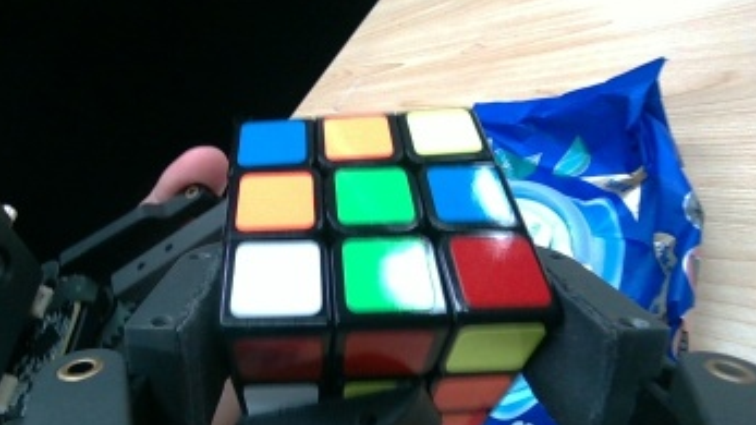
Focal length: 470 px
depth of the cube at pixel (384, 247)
8 cm, roughly.
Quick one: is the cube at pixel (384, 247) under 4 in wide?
Yes.
